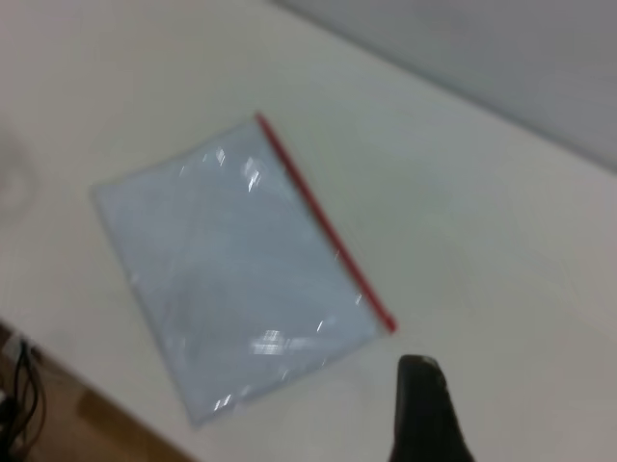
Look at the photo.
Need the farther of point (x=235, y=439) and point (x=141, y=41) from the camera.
point (x=141, y=41)
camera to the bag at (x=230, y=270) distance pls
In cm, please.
65.8cm
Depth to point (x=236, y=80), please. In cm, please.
78.9cm
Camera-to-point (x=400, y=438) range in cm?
9.4cm
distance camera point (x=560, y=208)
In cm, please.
71.0cm
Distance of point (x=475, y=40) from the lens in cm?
70.9cm
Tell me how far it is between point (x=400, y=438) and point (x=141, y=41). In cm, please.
81.7cm
